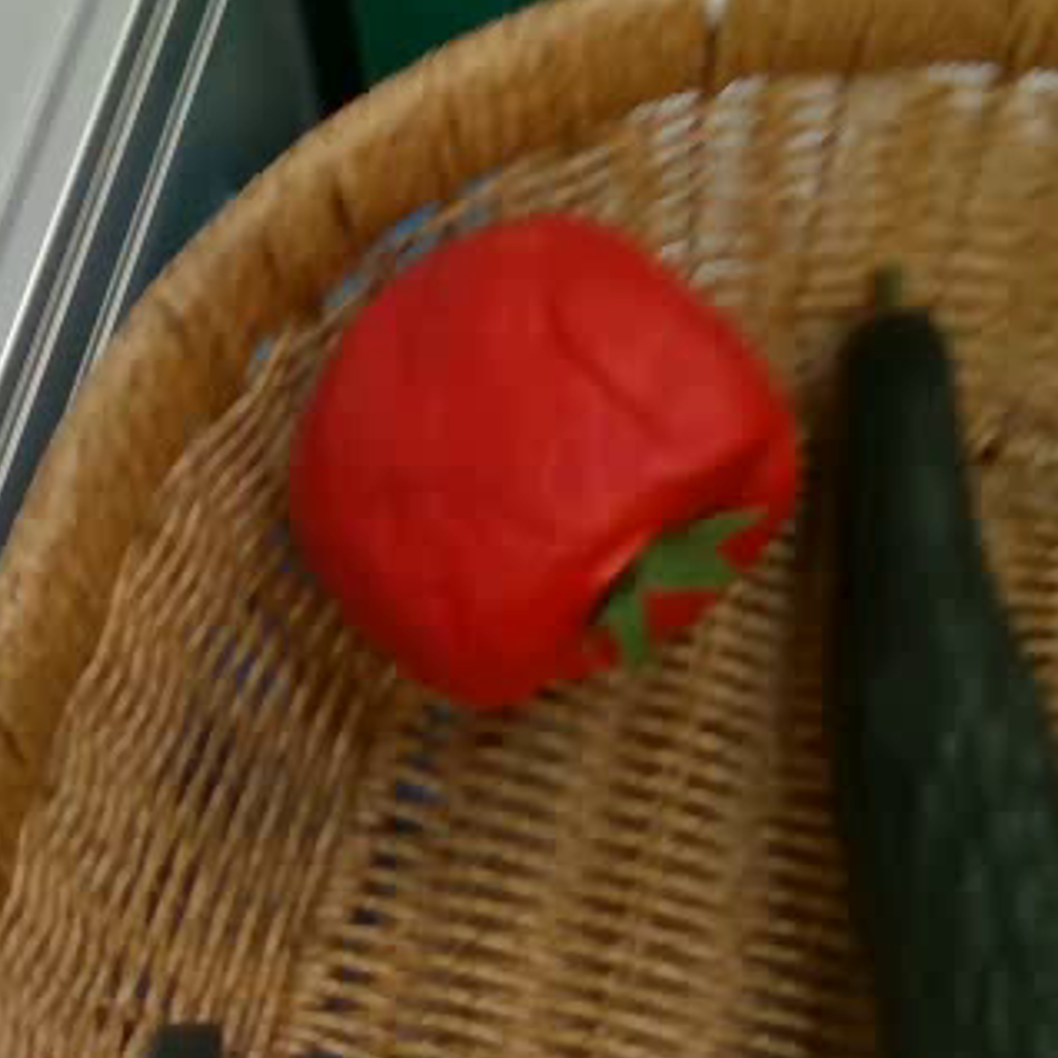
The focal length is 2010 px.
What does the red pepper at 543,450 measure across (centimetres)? A grasp on the red pepper at 543,450 requires a jaw opening of about 7.1 cm.
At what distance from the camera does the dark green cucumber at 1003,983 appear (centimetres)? Seen from the camera, the dark green cucumber at 1003,983 lies at a depth of 27.8 cm.
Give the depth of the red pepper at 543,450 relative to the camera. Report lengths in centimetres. The range from the camera to the red pepper at 543,450 is 29.3 cm.
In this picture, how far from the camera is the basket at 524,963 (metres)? Measured from the camera, the basket at 524,963 is 0.330 m away.
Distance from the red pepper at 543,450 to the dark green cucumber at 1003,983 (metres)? In the real scene, the dark green cucumber at 1003,983 and the red pepper at 543,450 are separated by 0.098 m, point to point.
